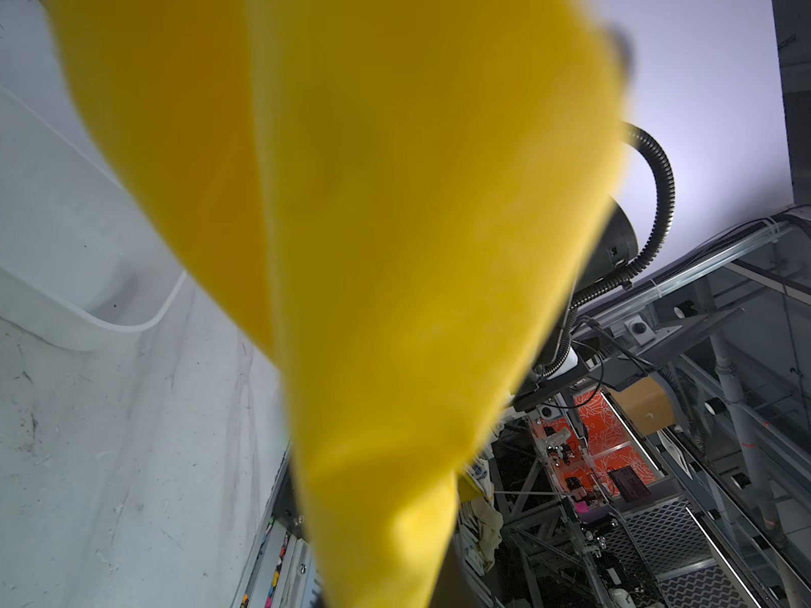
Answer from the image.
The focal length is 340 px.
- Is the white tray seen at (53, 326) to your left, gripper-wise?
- yep
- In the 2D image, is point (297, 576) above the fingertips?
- nope
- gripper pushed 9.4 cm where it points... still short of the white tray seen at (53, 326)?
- yep
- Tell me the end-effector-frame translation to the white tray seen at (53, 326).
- 29.4 cm left; 6.3 cm down; 19.5 cm forward
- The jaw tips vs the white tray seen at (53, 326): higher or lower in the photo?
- lower
